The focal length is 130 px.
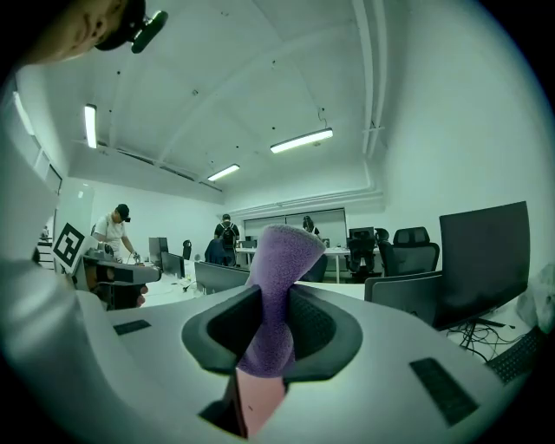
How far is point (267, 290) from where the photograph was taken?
92 mm

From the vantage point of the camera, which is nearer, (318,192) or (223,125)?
(223,125)

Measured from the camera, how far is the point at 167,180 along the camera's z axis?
10.974 ft

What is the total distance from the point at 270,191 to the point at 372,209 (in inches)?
116.16

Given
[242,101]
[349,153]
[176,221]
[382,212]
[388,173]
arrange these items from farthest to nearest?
[176,221], [349,153], [382,212], [388,173], [242,101]

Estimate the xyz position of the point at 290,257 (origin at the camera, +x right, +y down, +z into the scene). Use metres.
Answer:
(0.010, 0.029, 0.098)

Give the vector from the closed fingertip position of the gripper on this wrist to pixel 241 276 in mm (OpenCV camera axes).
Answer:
(-189, 267, 583)

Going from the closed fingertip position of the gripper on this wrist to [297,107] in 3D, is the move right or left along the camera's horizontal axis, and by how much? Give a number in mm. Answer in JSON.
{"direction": "right", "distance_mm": 390}

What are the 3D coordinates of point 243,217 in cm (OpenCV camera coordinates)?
(-126.5, -7.7, 491.2)

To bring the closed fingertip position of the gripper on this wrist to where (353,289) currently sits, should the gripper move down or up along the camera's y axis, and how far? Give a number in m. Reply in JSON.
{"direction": "down", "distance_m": 0.474}

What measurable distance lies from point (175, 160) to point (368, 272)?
5685mm

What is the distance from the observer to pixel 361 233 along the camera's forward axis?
2.149m

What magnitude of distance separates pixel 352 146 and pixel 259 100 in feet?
7.982

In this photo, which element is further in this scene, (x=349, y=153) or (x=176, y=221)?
(x=176, y=221)

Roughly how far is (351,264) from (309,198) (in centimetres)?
175.5

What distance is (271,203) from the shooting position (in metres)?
3.568

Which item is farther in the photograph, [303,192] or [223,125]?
[303,192]

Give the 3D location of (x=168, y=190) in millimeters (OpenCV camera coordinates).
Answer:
(-3335, -896, 3346)

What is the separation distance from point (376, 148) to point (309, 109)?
1847 mm

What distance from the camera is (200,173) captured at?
4.039 metres

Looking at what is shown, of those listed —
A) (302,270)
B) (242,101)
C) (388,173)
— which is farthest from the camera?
(388,173)

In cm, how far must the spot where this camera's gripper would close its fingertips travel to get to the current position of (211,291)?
98.9

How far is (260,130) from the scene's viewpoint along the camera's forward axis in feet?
8.383

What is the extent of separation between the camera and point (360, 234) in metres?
2.160

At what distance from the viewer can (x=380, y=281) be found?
399 millimetres

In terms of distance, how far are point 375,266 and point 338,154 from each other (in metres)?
2.987

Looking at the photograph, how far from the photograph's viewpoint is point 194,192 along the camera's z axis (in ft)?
13.731
